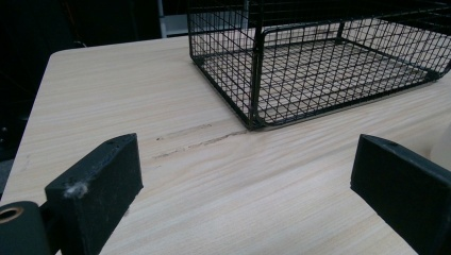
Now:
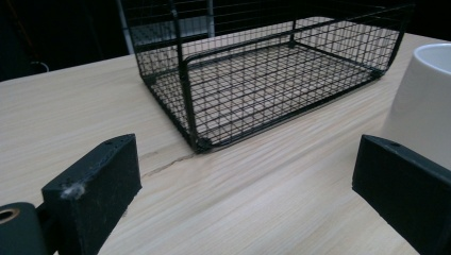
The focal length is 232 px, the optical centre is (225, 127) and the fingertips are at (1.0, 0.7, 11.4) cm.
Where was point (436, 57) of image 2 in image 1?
out of view
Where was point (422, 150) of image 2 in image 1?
out of view
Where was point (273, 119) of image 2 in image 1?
[326, 107]
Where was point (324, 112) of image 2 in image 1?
[377, 106]
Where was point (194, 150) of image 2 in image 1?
[247, 127]
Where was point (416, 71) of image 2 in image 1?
out of view
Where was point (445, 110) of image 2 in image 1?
out of view
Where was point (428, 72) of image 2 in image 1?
out of view
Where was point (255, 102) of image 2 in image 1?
[308, 87]
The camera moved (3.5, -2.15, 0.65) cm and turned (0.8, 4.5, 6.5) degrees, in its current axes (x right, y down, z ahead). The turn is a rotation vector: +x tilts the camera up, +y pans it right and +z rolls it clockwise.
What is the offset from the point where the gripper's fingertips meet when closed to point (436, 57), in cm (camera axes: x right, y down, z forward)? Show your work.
Same point in image 1: out of view, so can't triangulate
Depth by eye: about 16.9 cm
Right of the camera: about 15.5 cm
Down from the camera: about -5.2 cm
Offset = (right, down, depth) - fingertips = (15.5, -5.2, 16.9) - (1.0, 0.7, 11.4) = (14.5, -5.9, 5.5) cm
Would the fingertips close on that exact spot? no
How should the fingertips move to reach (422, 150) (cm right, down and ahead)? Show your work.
Same point in image 1: out of view, so can't triangulate
Depth by eye: about 15.2 cm
Right of the camera: about 13.1 cm
Down from the camera: about 1.5 cm
Offset = (right, down, depth) - fingertips = (13.1, 1.5, 15.2) - (1.0, 0.7, 11.4) = (12.1, 0.8, 3.8) cm
Would the fingertips close on that exact spot? no
